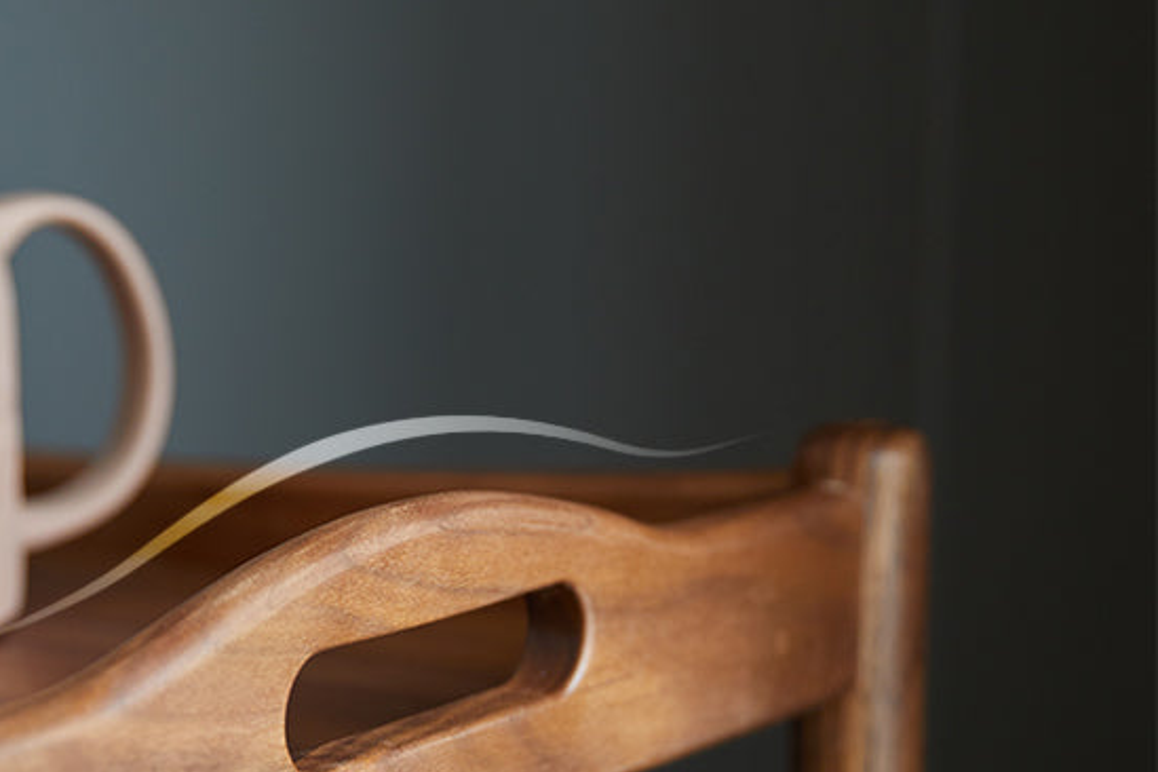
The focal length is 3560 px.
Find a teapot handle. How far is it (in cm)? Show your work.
Position in the image: (138, 363)
Edges: (83, 203), (112, 511)
Size in the image = sqrt((112 - 83)^2 + (511 - 203)^2) = 309 px
Real size: about 9.5 cm
Depth = focal length * real size / size in the image = 3560 * 9.5 / 309 = 109.4 cm
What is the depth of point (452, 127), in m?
1.383
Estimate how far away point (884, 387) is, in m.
1.376
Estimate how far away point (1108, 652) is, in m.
1.345
